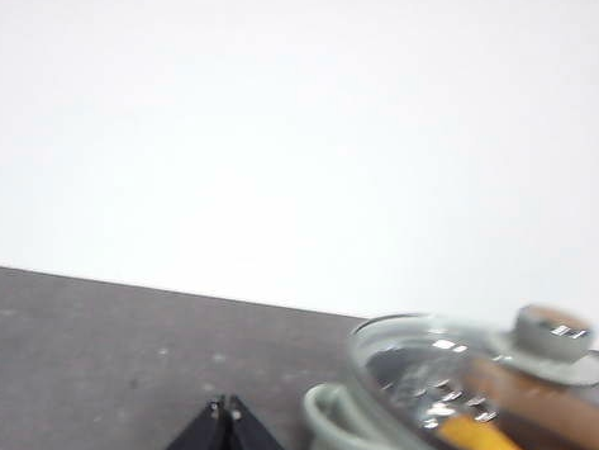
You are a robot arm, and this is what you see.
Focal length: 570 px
### If this image were projected onto a see-through screen, is the lid on the left or right for viewers behind the screen?
left

### Suppose a grasp at the current spot misses the lid. Seen from the camera, which side of the empty grasp is the lid on, left or right?
right

